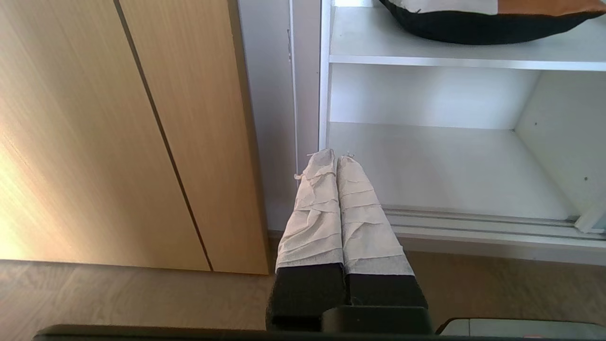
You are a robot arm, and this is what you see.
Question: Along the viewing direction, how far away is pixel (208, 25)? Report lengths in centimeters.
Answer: Around 38.7 centimeters.

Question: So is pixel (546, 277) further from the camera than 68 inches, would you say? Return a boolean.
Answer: False

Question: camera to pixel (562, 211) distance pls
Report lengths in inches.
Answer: Around 34.4 inches.

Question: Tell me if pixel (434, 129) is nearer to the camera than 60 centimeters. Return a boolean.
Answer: False

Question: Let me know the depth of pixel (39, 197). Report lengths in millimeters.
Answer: Around 582 millimeters.

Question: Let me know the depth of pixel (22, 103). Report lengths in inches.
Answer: Around 17.7 inches.

